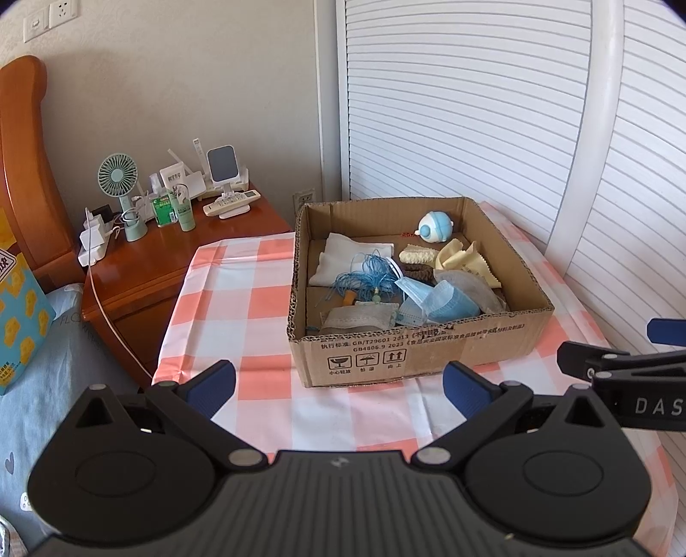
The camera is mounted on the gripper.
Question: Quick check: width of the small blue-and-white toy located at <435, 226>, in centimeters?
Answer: Approximately 5.0 centimeters

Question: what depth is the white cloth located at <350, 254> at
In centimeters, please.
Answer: Approximately 42.1 centimeters

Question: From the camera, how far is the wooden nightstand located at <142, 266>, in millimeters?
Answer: Approximately 567 millimeters

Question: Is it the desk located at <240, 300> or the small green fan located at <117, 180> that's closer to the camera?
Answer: The desk

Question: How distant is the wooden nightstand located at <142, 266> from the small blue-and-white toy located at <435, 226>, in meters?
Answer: Approximately 0.558 meters

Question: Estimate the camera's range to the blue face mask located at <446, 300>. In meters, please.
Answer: Approximately 0.264 meters

